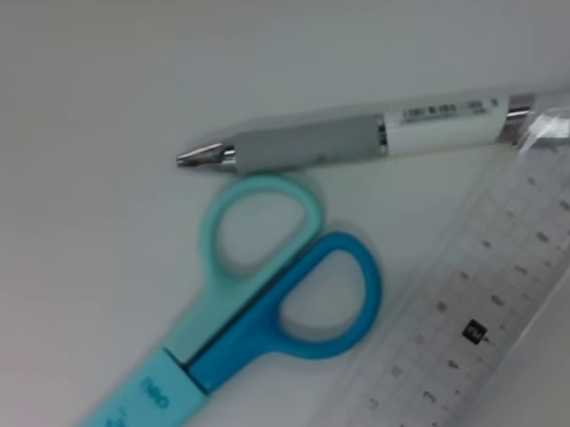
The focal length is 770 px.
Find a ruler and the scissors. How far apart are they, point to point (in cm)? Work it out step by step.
Ruler: pixel (519, 232), depth ≈ 20.9 cm
Scissors: pixel (230, 325), depth ≈ 20.2 cm
Offset in the image plane ≈ 8.1 cm
Depth offset = 20.9 − 20.2 = 0.7 cm
Straight-line distance = √(offset in the image plane² + depth offset²) = √(8.1² + 0.7²) = 8.1 cm
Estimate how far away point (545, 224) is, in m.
0.21
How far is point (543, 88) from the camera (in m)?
0.22
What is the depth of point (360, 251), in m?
0.21
